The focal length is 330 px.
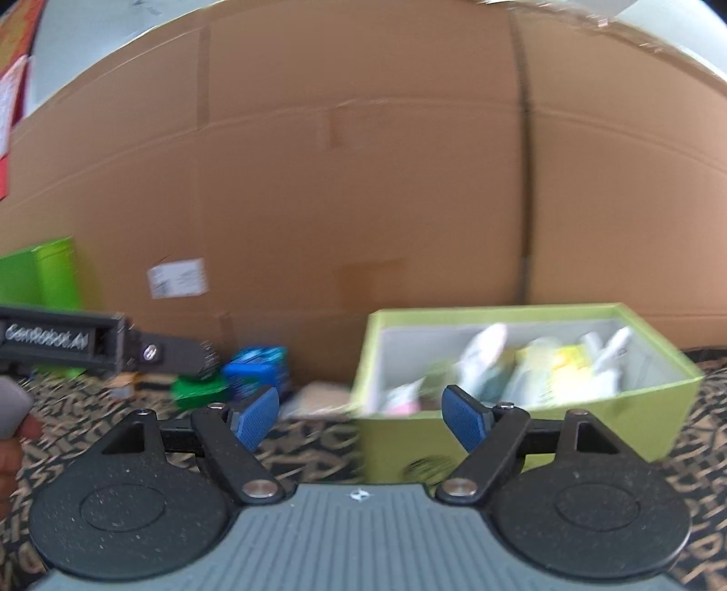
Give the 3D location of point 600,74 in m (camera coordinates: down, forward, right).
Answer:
(-0.261, 0.236, 0.272)

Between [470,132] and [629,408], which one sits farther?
[470,132]

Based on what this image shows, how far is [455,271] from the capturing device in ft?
1.107

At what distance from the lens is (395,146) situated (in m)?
0.300

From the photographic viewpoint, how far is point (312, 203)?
1.070 feet

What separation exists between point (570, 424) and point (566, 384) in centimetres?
19.8

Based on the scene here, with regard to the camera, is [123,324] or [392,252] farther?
[392,252]

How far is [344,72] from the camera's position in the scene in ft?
0.911

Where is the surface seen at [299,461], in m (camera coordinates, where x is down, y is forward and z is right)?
(0.132, 0.268, -0.050)

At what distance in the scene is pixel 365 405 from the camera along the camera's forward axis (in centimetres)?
21.0

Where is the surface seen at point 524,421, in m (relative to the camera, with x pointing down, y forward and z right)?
(0.031, 0.081, 0.046)

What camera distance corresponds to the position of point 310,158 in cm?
31.1

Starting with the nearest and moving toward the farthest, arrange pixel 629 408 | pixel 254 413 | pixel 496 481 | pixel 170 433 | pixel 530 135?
pixel 496 481 → pixel 170 433 → pixel 254 413 → pixel 629 408 → pixel 530 135

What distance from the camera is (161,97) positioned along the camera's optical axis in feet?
0.968

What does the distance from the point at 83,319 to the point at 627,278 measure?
1.556ft

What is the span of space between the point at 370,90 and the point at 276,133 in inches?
4.06

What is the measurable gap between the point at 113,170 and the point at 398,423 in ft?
1.457

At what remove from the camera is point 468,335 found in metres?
0.333

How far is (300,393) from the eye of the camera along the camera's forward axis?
0.365 metres

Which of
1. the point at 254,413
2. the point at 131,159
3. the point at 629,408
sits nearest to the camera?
the point at 254,413

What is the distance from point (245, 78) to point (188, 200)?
14.9 cm

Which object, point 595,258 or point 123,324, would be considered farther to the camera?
point 595,258

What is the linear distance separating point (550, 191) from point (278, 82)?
0.299 meters
